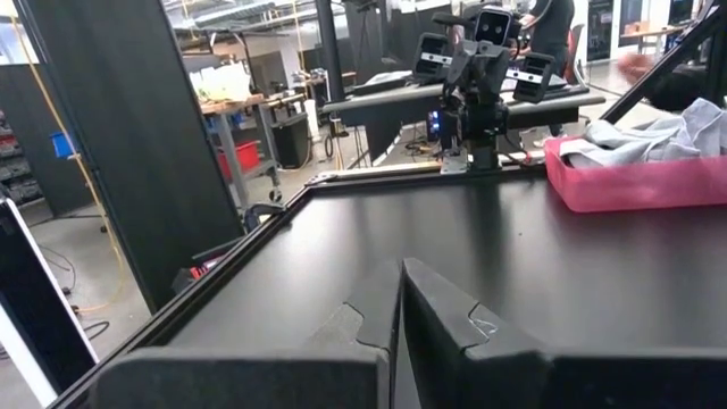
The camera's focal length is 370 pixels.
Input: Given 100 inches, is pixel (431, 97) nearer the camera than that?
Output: yes
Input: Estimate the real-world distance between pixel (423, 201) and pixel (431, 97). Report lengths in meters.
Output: 0.512 meters
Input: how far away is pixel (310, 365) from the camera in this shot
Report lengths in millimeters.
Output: 35 millimeters
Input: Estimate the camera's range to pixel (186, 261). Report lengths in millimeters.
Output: 1714 millimeters
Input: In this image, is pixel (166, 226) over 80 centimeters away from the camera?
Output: yes
